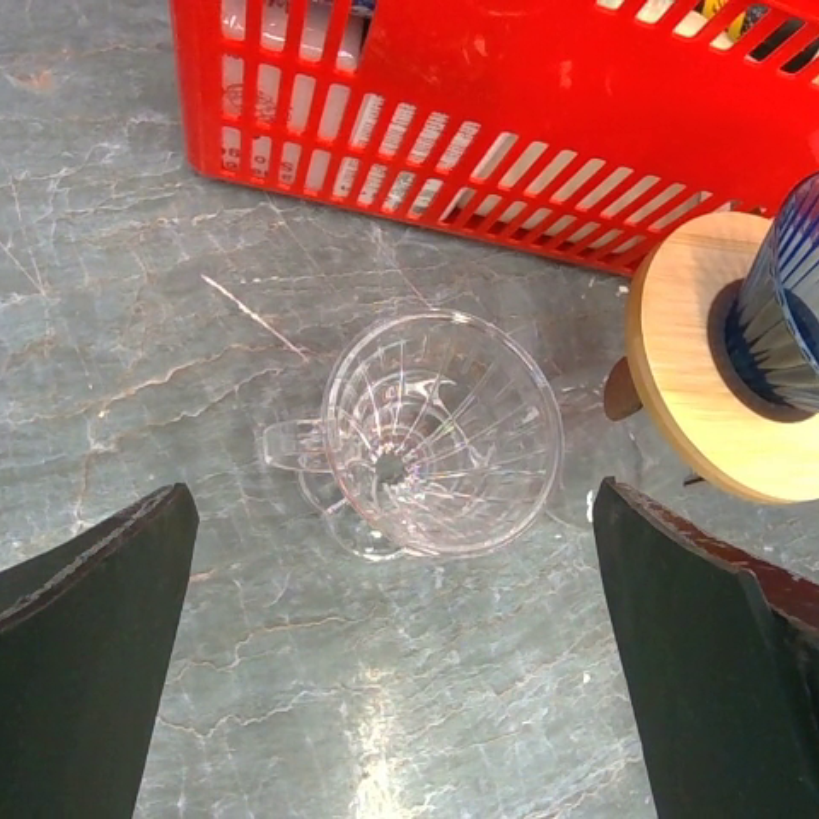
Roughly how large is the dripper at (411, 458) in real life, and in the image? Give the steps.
Real size: about 12.8 cm
Endpoints: (328, 529), (530, 358)
Size in pixels = sqrt((530 - 328)^2 + (529 - 358)^2) = 265 px
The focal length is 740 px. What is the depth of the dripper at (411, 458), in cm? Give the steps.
Depth = focal length * real size / size in pixels = 740 * 12.8 / 265 = 35.7 cm
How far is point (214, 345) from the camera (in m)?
0.37
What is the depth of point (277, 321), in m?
0.38
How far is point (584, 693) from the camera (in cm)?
37.7
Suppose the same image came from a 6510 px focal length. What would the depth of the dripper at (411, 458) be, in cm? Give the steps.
Depth = focal length * real size / size in pixels = 6510 * 12.8 / 265 = 314.4 cm
